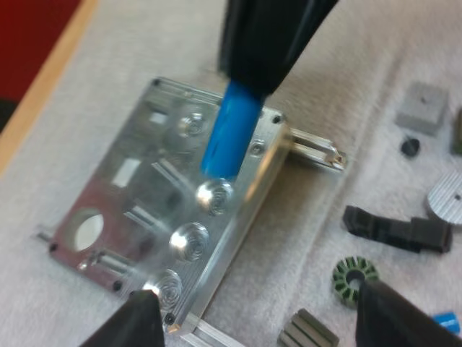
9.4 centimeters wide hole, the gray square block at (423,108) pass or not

yes

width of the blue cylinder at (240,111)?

1.6 centimeters

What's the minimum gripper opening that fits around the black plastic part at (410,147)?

1.7 centimeters

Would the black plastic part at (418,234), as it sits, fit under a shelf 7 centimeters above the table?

yes

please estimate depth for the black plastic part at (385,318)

8.7 centimeters

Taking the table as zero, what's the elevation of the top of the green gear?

3.6 centimeters

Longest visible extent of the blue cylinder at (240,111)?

3.9 centimeters

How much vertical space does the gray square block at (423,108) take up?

2.6 centimeters

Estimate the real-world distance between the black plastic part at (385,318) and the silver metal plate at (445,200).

34.8 centimeters

